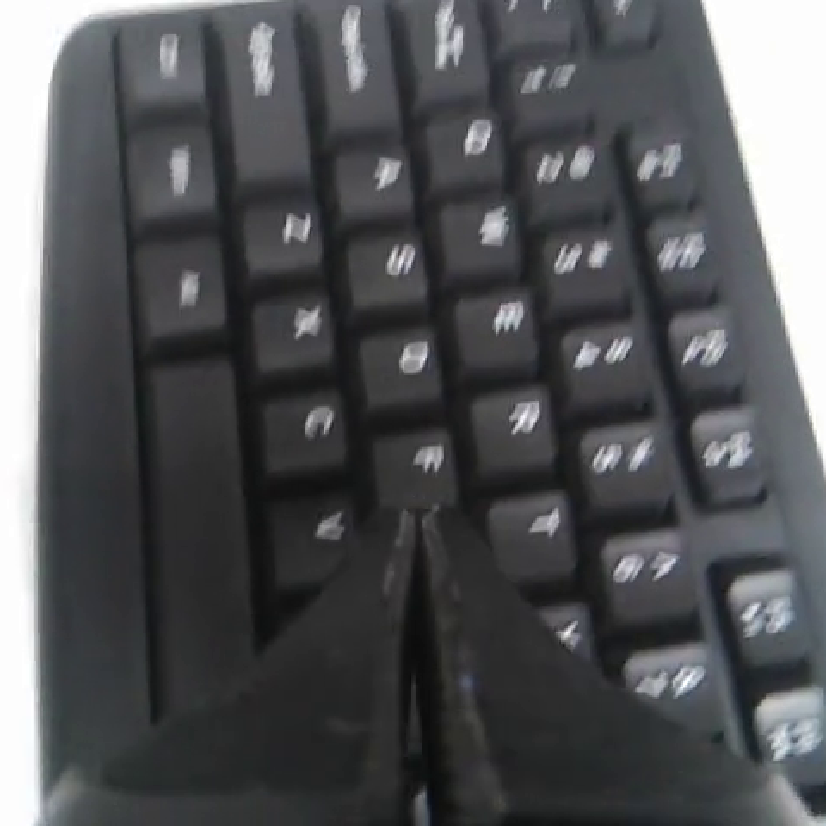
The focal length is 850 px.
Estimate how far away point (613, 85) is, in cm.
17.2
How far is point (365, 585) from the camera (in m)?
0.092
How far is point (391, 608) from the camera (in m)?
0.087
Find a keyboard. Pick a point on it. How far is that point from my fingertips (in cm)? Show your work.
Where the fingertips would meet: at (417, 617), depth ≈ 12.0 cm
Keyboard: at (191, 515), depth ≈ 14.8 cm
Ahead = object depth − fingertip depth = 14.8 − 12.0 = 2.8 cm
Right of the fingertips ≈ -3.9 cm
Down from the fingertips ≈ -1.0 cm
Straight-line distance = √(ahead² + right² + down²) = √(2.8² + (-3.9)² + (-1.0)²) = 4.9 cm
